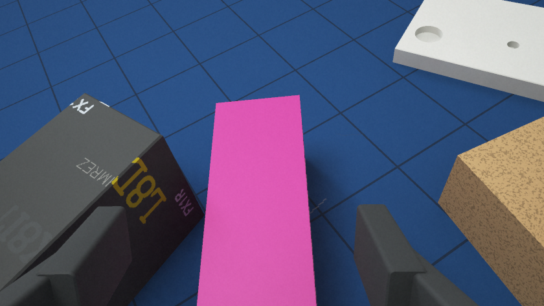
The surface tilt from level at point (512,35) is 0°.
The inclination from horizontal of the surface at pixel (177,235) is 90°.
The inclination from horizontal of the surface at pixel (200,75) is 0°.
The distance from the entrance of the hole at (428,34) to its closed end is 0.6 centimetres.
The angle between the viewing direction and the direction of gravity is 38°.
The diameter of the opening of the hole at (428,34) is 1.9 centimetres.
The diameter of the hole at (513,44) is 0.7 centimetres.
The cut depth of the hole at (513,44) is 0.5 centimetres.
